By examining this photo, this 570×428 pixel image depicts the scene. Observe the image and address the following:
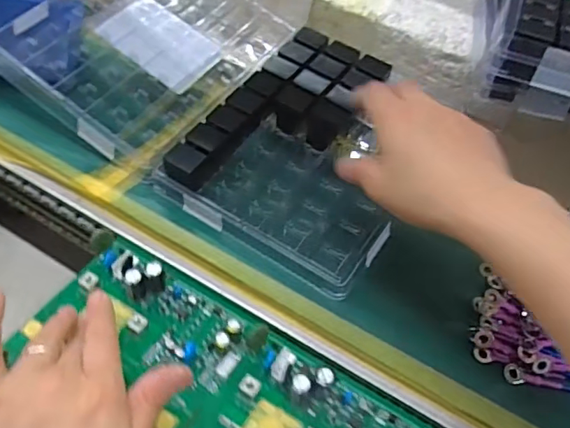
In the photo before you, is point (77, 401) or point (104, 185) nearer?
point (77, 401)

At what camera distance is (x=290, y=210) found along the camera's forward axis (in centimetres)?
39.8

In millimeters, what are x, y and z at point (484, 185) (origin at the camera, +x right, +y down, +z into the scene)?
(101, -14, 265)

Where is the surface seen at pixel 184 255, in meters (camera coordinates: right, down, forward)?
(-0.072, 0.029, 0.370)

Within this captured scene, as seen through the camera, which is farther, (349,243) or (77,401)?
(349,243)

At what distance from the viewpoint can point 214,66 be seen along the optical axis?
478mm

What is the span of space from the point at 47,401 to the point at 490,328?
0.867ft

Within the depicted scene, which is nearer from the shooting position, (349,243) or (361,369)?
(361,369)

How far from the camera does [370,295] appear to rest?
1.210 ft

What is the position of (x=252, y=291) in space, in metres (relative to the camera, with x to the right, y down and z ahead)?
(-0.022, 0.052, 0.354)

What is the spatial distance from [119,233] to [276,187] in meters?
0.123

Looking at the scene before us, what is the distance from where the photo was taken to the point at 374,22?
502 millimetres

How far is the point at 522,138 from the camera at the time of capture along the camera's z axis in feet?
1.612

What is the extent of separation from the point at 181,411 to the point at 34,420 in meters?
0.094

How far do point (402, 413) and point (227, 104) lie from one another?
26.4 centimetres

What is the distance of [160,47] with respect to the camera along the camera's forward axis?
1.529ft

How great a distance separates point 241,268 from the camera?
35.8 cm

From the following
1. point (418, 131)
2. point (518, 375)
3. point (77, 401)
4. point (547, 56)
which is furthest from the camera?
point (547, 56)

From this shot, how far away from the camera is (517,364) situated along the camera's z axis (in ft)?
1.103

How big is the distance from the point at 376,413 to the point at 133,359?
155 mm

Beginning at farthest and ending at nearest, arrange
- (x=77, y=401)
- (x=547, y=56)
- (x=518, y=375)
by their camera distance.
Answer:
(x=547, y=56), (x=518, y=375), (x=77, y=401)

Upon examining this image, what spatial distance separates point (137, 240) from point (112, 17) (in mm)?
223

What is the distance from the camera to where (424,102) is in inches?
12.63
